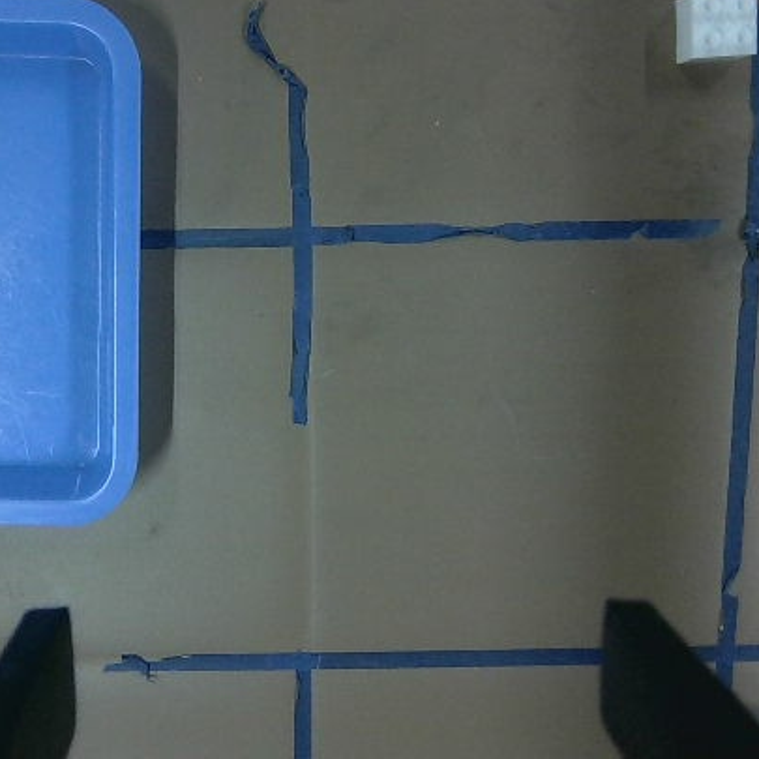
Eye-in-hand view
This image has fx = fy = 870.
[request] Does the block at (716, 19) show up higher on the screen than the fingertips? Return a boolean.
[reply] True.
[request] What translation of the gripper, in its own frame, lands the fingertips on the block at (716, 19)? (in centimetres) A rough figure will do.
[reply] Right by 21 cm, then up by 18 cm, then forward by 28 cm.
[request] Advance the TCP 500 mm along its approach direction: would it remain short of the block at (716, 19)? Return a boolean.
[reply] False
